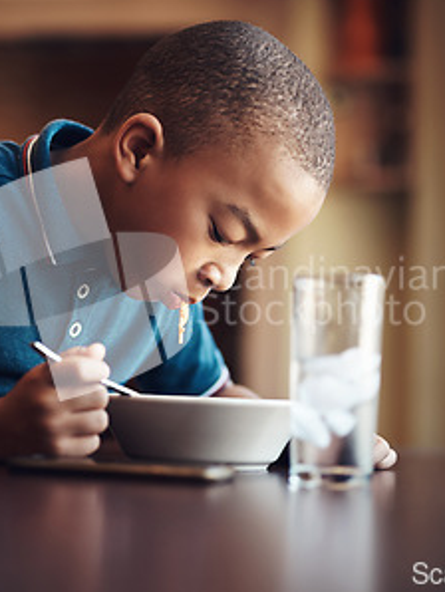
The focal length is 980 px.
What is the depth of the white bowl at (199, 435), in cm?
79.2
